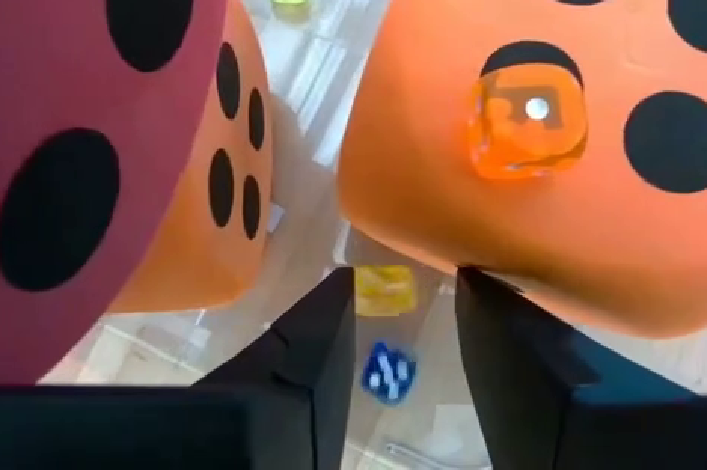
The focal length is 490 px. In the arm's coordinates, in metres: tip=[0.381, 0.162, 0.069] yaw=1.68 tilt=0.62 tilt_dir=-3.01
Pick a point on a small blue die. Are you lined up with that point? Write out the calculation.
Small blue die: at (389, 366)
Where the gripper would land, going straight down: (388, 308)
Gap right in the image ≈ 0.000 m
Gap up in the image ≈ -0.020 m
Image right, in the arm's axes = (cos(yaw), sin(yaw)) = (cos(1.68), sin(1.68)) = (-0.109, 0.994)
Image up, in the arm's axes = (-sin(yaw), cos(yaw)) = (-0.994, -0.109)
Move = gap right × image right + gap up × image up = 0.000 × (-0.109, 0.994) + (-0.020) × (-0.994, -0.109) = (0.020, 0.002) m
Target = tip + move = (0.381, 0.162) + (0.020, 0.002) = (0.401, 0.164) m
Distance to move = √(0.020² + 0.002²) = 0.02010 m
Lined up (within 0.02 m)? 0.02010 ≥ 0.02, so no
